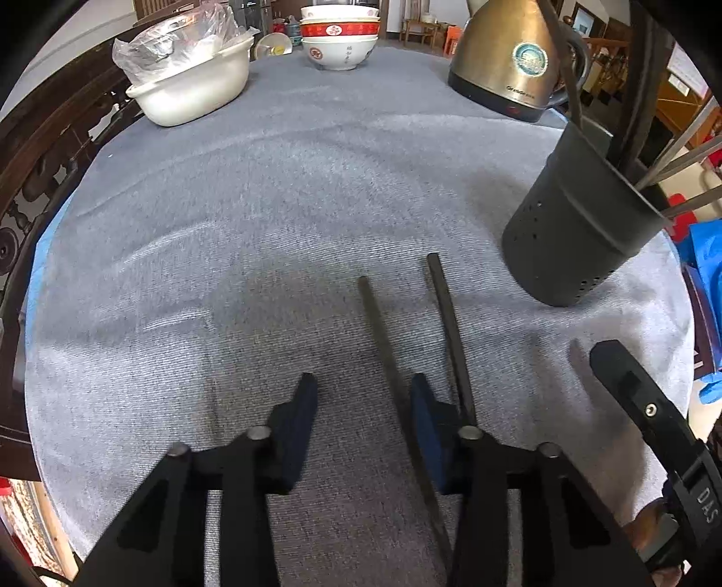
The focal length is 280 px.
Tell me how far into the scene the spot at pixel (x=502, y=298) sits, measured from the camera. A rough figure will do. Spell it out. Fifteen centimetres
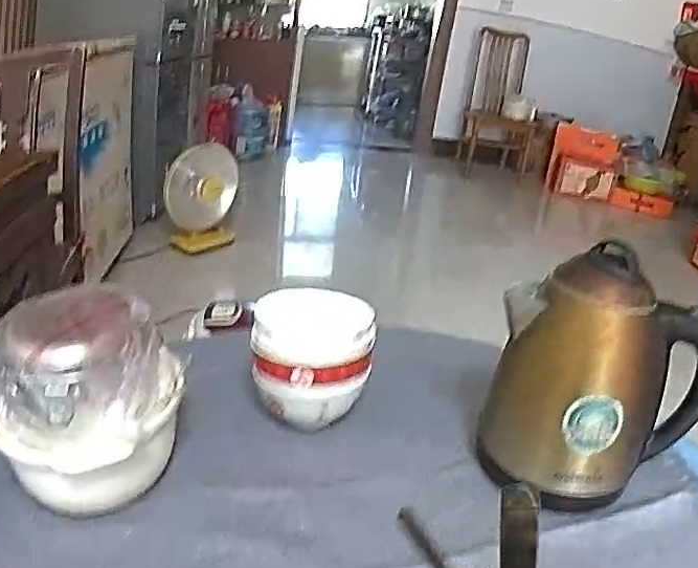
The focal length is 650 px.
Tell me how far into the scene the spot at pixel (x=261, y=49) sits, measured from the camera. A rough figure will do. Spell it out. Four hundred twenty-three centimetres
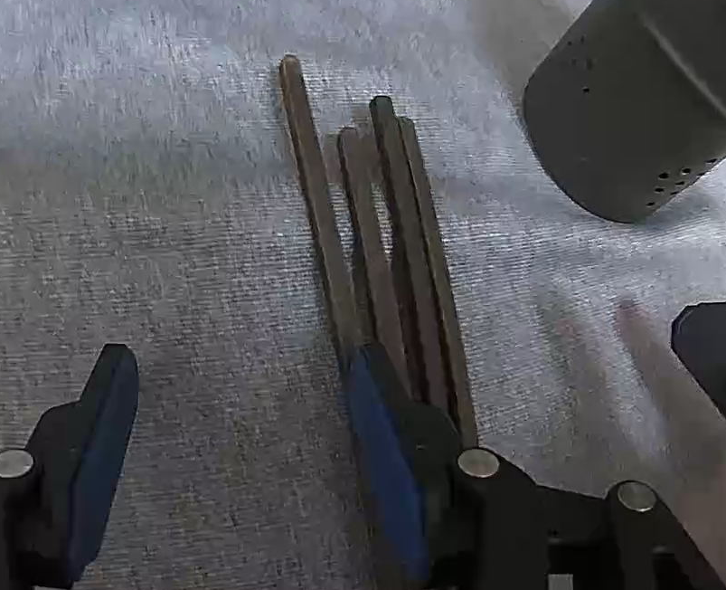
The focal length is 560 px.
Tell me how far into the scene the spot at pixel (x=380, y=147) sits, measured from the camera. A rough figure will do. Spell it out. Sixteen centimetres
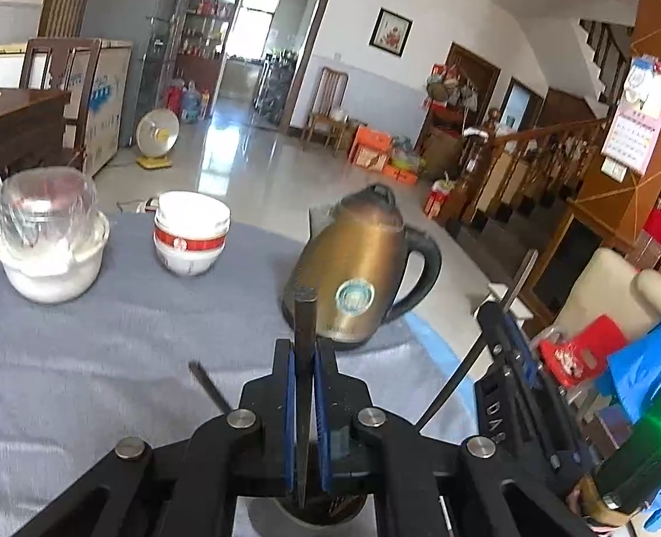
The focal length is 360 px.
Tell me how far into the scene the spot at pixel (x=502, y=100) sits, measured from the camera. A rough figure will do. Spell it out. Four hundred fifty-four centimetres
